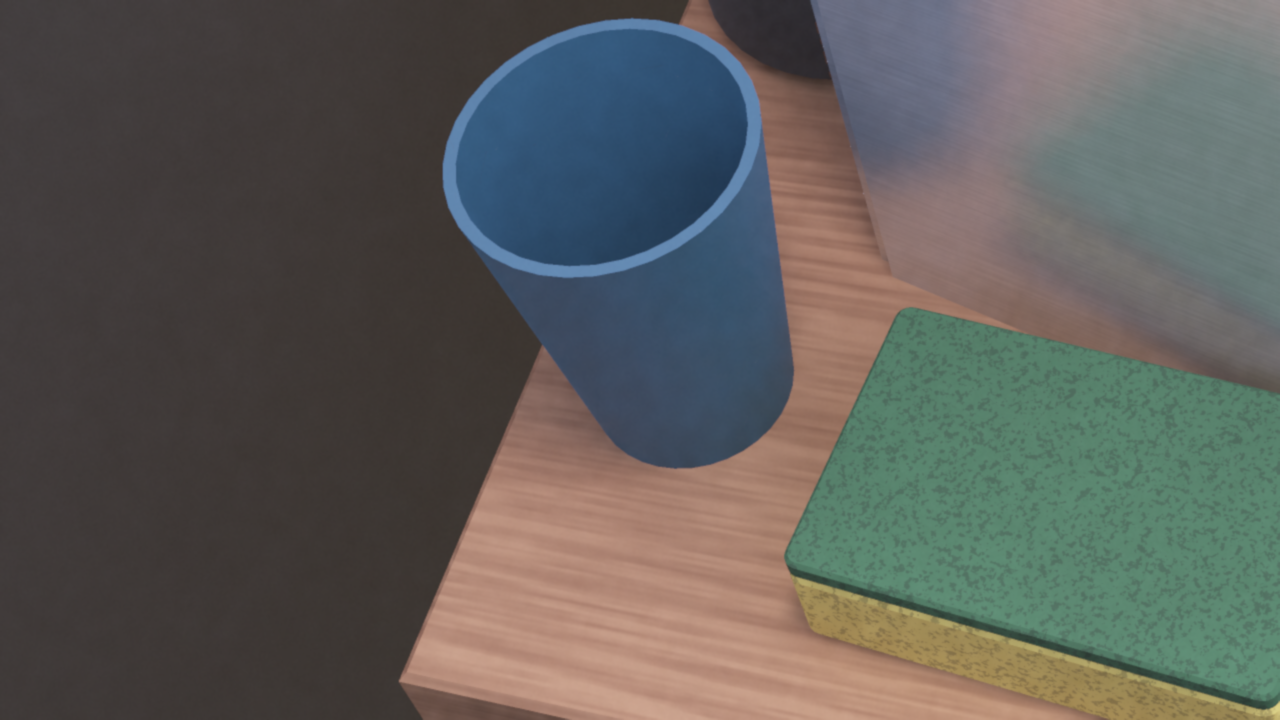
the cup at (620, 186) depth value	0.665 meters
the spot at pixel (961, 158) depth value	0.623 meters
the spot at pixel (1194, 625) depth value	0.579 meters
